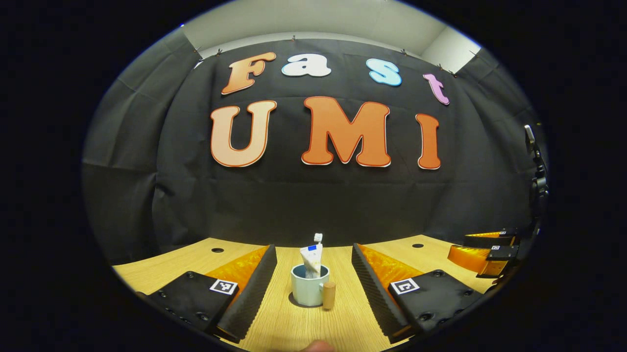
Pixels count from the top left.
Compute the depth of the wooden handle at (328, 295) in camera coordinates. 19.9 cm
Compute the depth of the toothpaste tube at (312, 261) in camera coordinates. 24.4 cm
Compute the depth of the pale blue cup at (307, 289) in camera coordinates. 22.6 cm
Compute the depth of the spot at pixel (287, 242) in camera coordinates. 62.0 cm
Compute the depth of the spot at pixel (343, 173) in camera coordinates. 61.7 cm
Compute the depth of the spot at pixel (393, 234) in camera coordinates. 65.0 cm
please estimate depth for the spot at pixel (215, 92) 59.4 cm
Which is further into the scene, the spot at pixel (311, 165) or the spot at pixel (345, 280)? The spot at pixel (311, 165)
